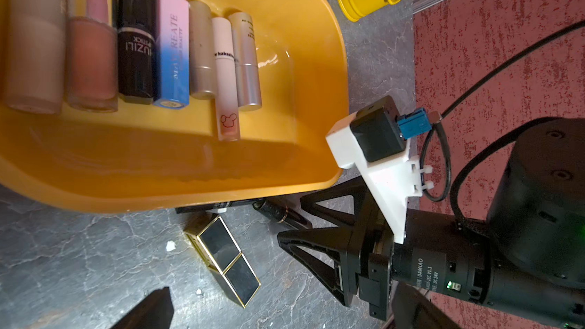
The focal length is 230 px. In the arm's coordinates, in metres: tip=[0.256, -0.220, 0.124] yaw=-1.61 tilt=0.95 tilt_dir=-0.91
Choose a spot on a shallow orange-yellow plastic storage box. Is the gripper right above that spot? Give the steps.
Shallow orange-yellow plastic storage box: at (145, 157)
Spot straight below the gripper: (170, 249)
Offset right in the image ≈ -0.021 m
Offset up in the image ≈ 0.062 m
Image right, in the arm's axes = (cos(yaw), sin(yaw)) = (cos(-1.61), sin(-1.61)) = (-0.039, -0.999)
Image up, in the arm's axes = (-sin(yaw), cos(yaw)) = (0.999, -0.039)
Move = offset right × image right + offset up × image up = -0.021 × (-0.039, -0.999) + 0.062 × (0.999, -0.039) = (0.063, 0.019) m
Target = tip + move = (0.256, -0.220) + (0.063, 0.019) = (0.319, -0.201) m
Length of the move = √(0.063² + 0.019²) = 0.066 m
Lined up (within 0.02 m)? 0.066 ≥ 0.02, so no
